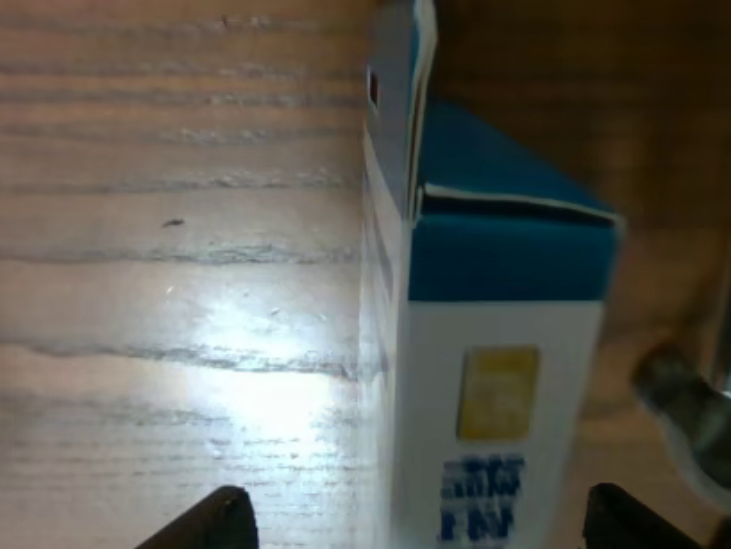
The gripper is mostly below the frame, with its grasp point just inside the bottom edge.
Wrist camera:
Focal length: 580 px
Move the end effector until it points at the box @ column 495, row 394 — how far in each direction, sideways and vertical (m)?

Go 0.009 meters to the right and 0.039 meters up.

